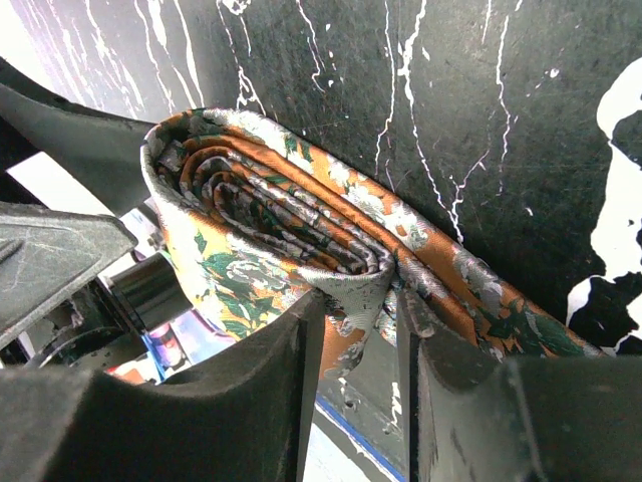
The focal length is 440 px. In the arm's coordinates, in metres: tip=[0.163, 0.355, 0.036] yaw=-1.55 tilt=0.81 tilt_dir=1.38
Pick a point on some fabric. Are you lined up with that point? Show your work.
Fabric: pixel (284, 226)
Spot straight below the gripper: (358, 296)
Error right in the picture ≈ -0.040 m
Error up in the picture ≈ 0.008 m
Picture right, in the arm's axes = (cos(yaw), sin(yaw)) = (cos(-1.55), sin(-1.55)) = (0.021, -1.000)
Picture up, in the arm's axes = (-sin(yaw), cos(yaw)) = (1.000, 0.021)
Move = error right × picture right + error up × picture up = -0.040 × (0.021, -1.000) + 0.008 × (1.000, 0.021) = (0.007, 0.040) m
Goal = tip + move = (0.163, 0.355) + (0.007, 0.040) = (0.170, 0.395) m
Distance to move = √(0.007² + 0.040²) = 0.041 m
Lined up (within 0.02 m)? 0.041 ≥ 0.02, so no
